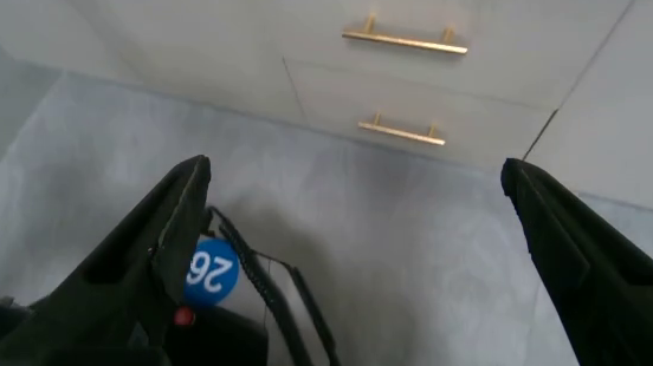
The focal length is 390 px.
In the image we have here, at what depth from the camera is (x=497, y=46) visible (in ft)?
1.477

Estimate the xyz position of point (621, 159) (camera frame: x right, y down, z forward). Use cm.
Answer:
(44.7, -3.5, 57.1)

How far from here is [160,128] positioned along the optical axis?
890 mm

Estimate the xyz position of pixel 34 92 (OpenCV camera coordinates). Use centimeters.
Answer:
(-79.3, -24.6, 103.6)

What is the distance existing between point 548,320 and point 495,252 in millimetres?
143

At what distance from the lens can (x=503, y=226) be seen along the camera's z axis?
68.7 centimetres

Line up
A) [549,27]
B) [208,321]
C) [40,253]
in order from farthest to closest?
[40,253] > [208,321] > [549,27]

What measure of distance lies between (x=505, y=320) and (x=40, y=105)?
119.3cm

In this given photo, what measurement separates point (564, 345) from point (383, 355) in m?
0.308

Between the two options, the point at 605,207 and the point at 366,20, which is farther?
the point at 605,207

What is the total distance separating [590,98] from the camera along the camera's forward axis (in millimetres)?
477

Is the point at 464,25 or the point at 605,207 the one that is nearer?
the point at 464,25

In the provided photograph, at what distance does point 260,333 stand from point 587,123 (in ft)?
1.799

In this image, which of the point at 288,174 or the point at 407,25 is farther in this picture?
the point at 288,174

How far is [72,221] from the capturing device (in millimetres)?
896

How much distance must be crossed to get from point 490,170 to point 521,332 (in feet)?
0.957

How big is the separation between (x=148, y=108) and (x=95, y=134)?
15.4 centimetres

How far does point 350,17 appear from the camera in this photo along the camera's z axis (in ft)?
1.585

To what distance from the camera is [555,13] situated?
0.386 m

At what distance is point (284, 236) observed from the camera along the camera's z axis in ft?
2.574

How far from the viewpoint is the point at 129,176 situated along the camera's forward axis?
883mm

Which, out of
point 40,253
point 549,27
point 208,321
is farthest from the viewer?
point 40,253

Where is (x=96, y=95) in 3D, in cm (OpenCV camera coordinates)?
(-58.0, -22.3, 96.1)
